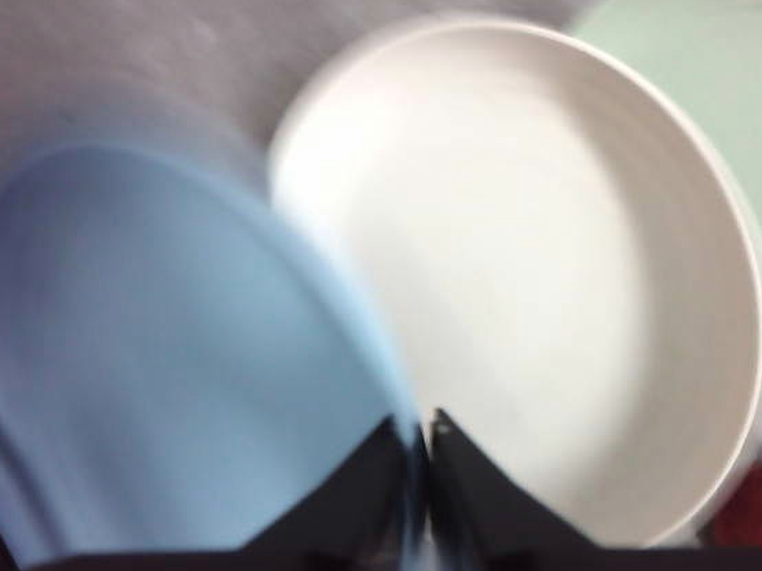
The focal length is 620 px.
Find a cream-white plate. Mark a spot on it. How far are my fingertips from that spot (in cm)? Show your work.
Where the fingertips would meet: pixel (417, 429), depth ≈ 13.3 cm
Cream-white plate: pixel (539, 227), depth ≈ 21.9 cm
Forward = object depth - fingertip depth = 21.9 - 13.3 = 8.6 cm
Right of the fingertips ≈ 4.3 cm
Down from the fingertips ≈ -5.4 cm
Distance = sqrt(forward^2 + right^2 + down^2) = sqrt(8.6^2 + 4.3^2 + (-5.4)^2) = 11.0 cm
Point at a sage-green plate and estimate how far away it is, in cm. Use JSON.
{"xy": [744, 47], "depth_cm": 29.2}
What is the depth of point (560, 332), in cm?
22.5
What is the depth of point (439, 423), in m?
0.124
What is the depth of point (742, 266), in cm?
17.1
